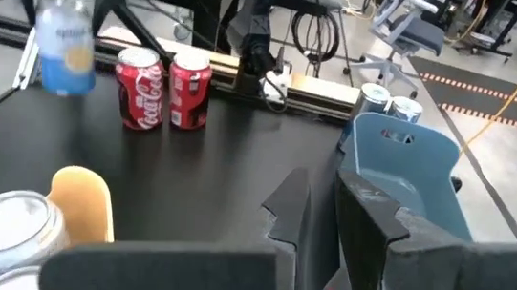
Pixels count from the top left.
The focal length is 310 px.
| the red can at pixel [139, 69] approach depth from fingertips | 13.6 inches |
| the soda can at pixel [375, 96] approach depth from fingertips | 16.5 inches |
| the blue-and-silver can at pixel [64, 35] approach depth from fingertips | 12.5 inches |
| planar end effector move to the blue-and-silver can at pixel [64, 35] | 12.0 inches left / 1.2 inches up |
| the red can at pixel [139, 69] lateral displacement from the fingertips | 9.0 inches left |
| L/R of the soda can at pixel [375, 96] w.r.t. gripper | right |
